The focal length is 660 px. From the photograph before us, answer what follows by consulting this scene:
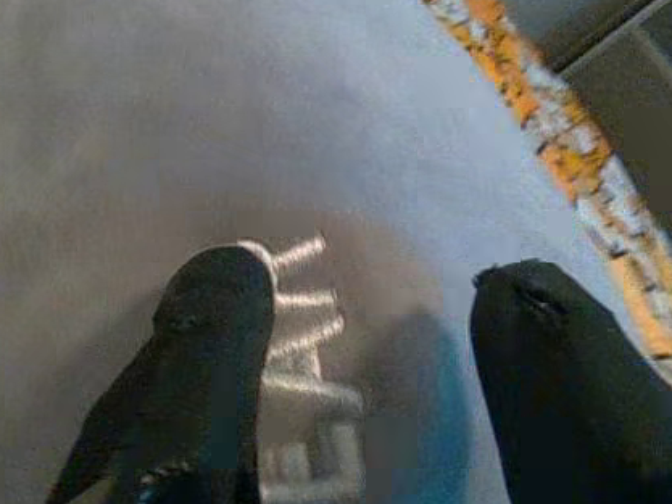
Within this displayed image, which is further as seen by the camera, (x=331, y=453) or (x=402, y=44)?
(x=402, y=44)

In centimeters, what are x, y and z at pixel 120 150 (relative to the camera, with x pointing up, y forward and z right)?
(2.1, 13.6, -4.5)

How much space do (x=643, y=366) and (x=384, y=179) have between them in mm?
79

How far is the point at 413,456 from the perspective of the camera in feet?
0.35

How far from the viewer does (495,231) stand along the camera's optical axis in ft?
0.50

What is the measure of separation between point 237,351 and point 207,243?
0.150ft

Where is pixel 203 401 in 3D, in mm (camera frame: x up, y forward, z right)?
(-15, 68, -14)

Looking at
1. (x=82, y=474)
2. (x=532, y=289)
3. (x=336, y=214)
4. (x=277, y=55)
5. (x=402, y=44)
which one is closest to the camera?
(x=82, y=474)

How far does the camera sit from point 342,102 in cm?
15.6

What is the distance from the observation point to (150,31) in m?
0.16

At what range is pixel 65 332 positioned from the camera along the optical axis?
0.11 meters

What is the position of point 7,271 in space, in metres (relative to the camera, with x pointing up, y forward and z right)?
(-0.004, 0.130, -0.066)

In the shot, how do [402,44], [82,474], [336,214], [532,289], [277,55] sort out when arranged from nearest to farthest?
1. [82,474]
2. [532,289]
3. [336,214]
4. [277,55]
5. [402,44]

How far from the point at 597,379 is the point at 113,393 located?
5.2 centimetres

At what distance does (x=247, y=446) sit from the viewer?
0.07m

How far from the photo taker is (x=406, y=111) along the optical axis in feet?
0.56

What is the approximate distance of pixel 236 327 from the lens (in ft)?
0.27

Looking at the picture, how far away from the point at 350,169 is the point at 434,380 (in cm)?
5.0

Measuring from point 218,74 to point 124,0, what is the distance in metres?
0.04

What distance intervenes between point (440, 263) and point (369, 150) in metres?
0.03

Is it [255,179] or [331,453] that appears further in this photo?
[255,179]

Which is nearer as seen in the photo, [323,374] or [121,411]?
[121,411]

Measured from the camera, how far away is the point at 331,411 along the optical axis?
0.10m
